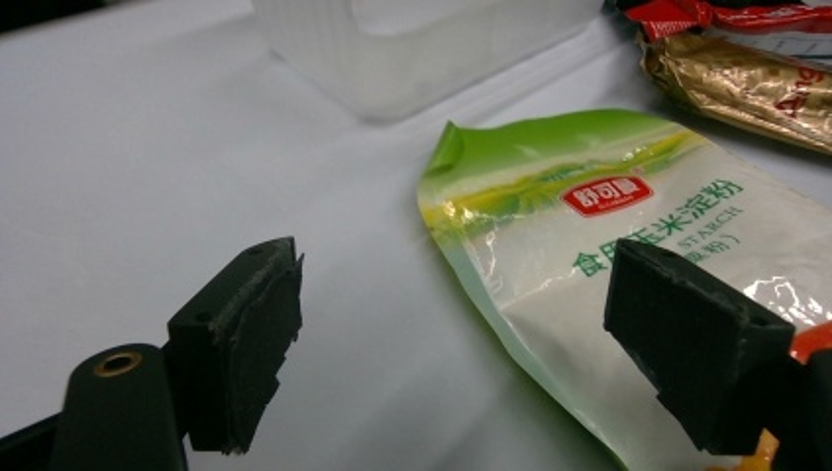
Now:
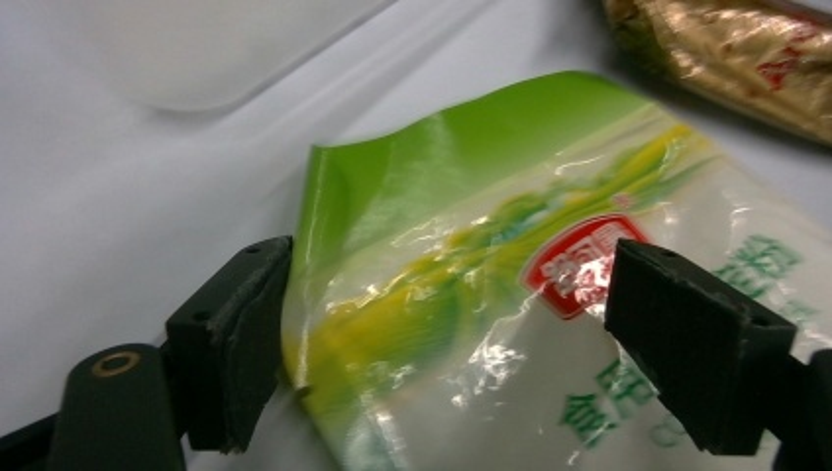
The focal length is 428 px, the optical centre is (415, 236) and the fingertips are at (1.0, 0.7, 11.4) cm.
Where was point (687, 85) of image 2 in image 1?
[707, 113]
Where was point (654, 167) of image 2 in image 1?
[662, 154]
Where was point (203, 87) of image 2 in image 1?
[387, 107]
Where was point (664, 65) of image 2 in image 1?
[688, 101]
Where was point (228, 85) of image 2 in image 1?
[401, 107]
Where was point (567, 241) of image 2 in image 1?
[593, 183]
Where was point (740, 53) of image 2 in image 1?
[757, 95]
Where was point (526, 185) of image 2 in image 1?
[574, 159]
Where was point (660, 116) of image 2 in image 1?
[677, 127]
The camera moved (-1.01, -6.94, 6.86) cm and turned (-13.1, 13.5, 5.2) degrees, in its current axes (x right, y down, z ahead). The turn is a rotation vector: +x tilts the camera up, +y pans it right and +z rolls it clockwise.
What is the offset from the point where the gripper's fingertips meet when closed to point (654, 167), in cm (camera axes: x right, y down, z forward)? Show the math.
Match in image 1: (662, 154)
Lens distortion: small
Without the rotation = (662, 154) rotated by (13.1, -13.5, -5.2) degrees = (542, 42)
Parallax in y = 42 − 167 = -125 px
Pixels from centre = 42 − 236 = -194 px
Depth = (focal length × move down − pixels from centre × move ahead) / parallax = (428 × (-6.94) − (-194) × 6.86) / (-125) = (-2970.32 − (-1330.84)) / (-125) = -1639.48 / (-125) = 13.1 cm
Right of the camera = (x − centre x) × depth / focal length = (654 − 415) × 13.1 / 428 = 7.3 cm
Down from the camera = (y − centre y) × depth / focal length = (167 − 236) × 13.1 / 428 = -2.1 cm
From the fingertips = (right, down, depth) − fingertips = (7.3, -2.1, 13.1) − (1.0, 0.7, 11.4) = (6.3, -2.8, 1.7) cm
Between the fingers? no
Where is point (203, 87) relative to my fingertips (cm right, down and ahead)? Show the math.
Match in image 1: (387, 107)
Lens distortion: small
Without the rotation = (387, 107) rotated by (13.1, -13.5, -5.2) degrees = (254, -12)
Parallax in y = -12 − 87 = -99 px
Pixels from centre = -12 − 236 = -248 px
Depth = (focal length × move down − pixels from centre × move ahead) / parallax = (428 × (-6.94) − (-248) × 6.86) / (-99) = (-2970.32 − (-1701.28)) / (-99) = -1269.04 / (-99) = 12.8 cm
Right of the camera = (x − centre x) × depth / focal length = (203 − 415) × 12.8 / 428 = -6.3 cm
Down from the camera = (y − centre y) × depth / focal length = (87 − 236) × 12.8 / 428 = -4.5 cm
From the fingertips = (right, down, depth) − fingertips = (-6.3, -4.5, 12.8) − (1.0, 0.7, 11.4) = (-7.3, -5.2, 1.4) cm
Between the fingers? no
